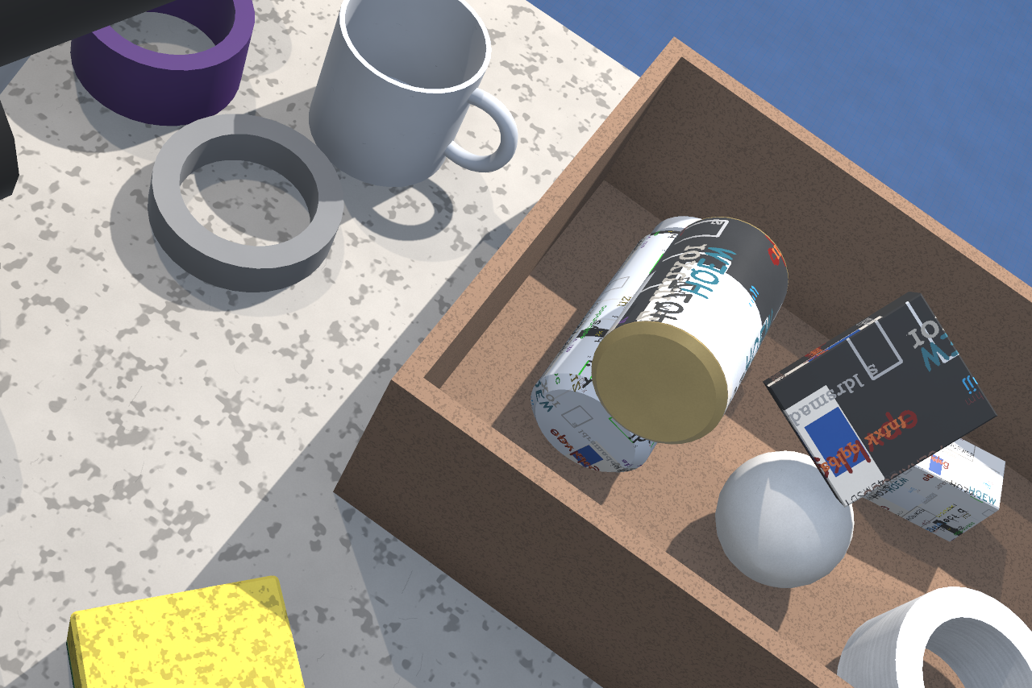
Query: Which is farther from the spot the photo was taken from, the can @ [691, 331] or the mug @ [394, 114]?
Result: The mug.
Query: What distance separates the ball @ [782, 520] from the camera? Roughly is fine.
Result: 68 centimeters.
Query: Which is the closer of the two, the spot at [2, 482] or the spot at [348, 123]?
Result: The spot at [2, 482].
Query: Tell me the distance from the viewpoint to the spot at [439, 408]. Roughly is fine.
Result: 59 centimeters.
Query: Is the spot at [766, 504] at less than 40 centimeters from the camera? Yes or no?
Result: No.
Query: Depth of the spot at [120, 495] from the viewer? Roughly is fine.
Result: 64 centimeters.
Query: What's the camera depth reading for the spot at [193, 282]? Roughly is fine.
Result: 72 centimeters.
